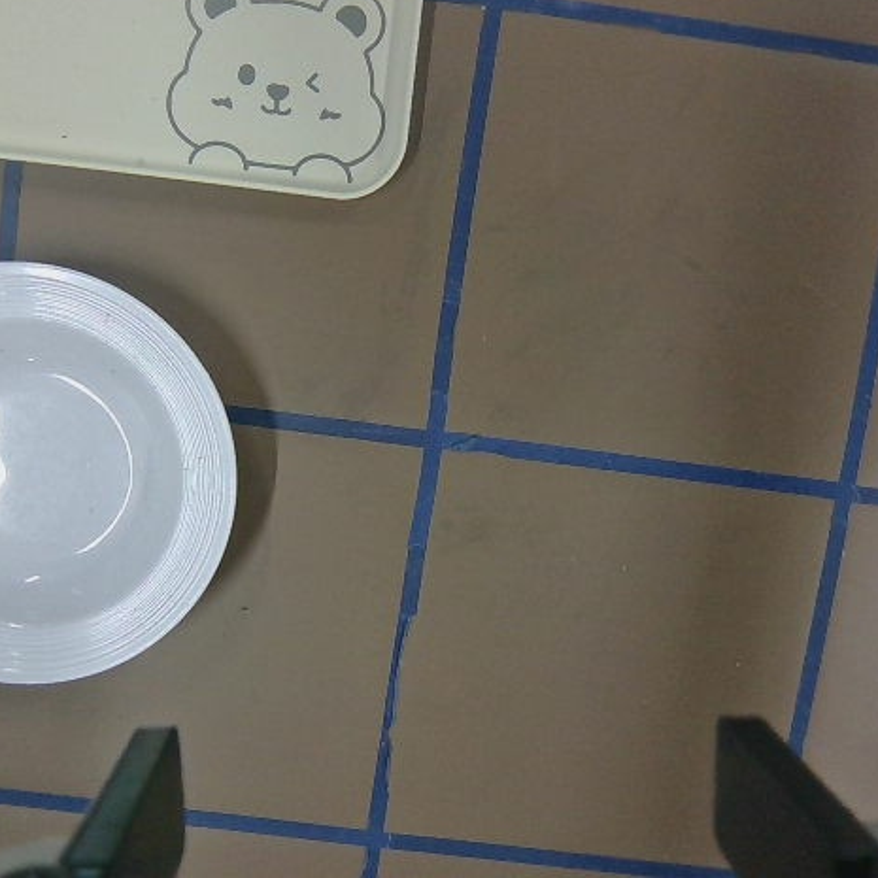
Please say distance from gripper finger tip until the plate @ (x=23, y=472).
383 mm
